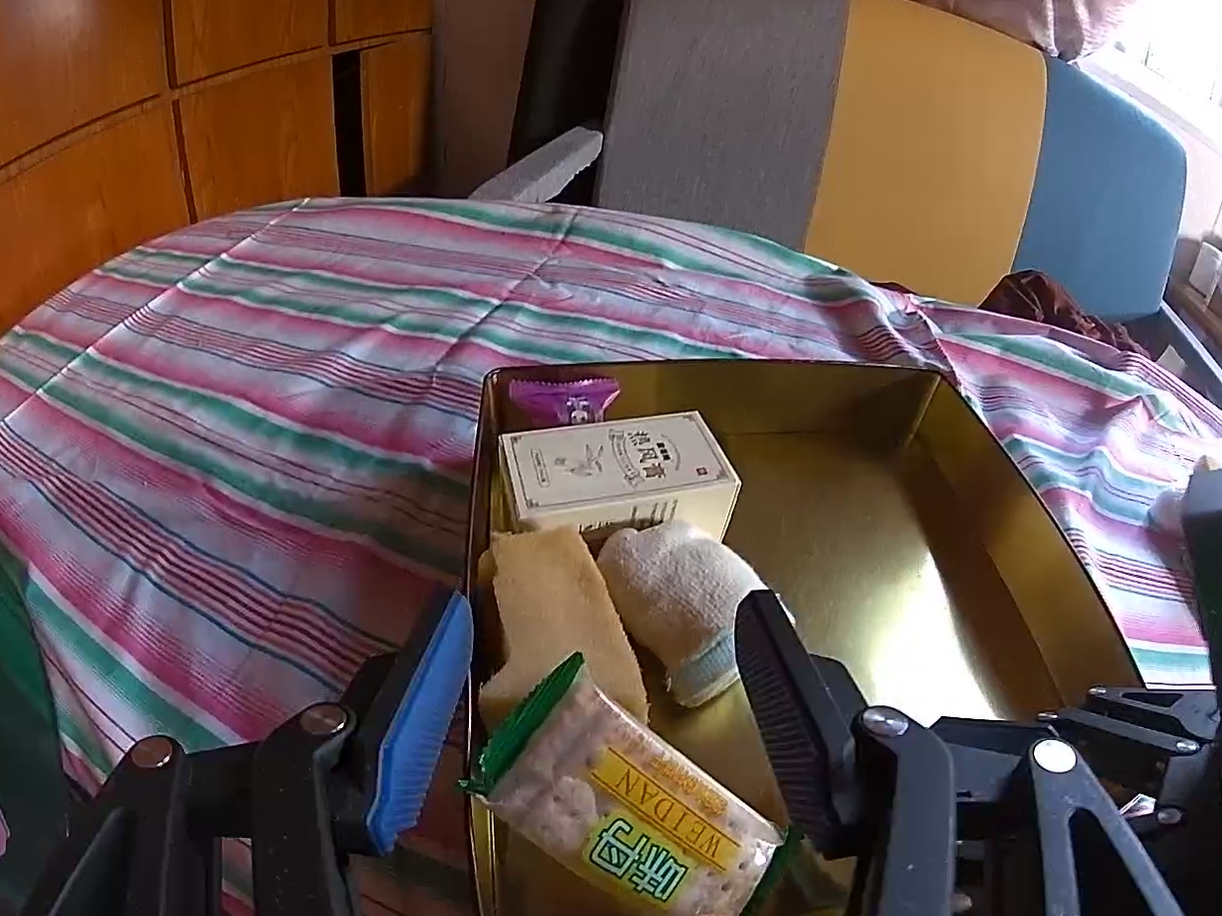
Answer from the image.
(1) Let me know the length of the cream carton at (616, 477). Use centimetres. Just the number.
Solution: 10.7
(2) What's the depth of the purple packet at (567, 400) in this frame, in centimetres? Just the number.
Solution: 31.9
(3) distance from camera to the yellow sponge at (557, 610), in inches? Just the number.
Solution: 8.3
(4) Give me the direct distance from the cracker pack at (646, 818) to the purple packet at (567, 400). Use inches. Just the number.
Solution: 8.3
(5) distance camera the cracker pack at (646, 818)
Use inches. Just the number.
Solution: 6.3
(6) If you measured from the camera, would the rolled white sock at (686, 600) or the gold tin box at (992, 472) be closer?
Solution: rolled white sock
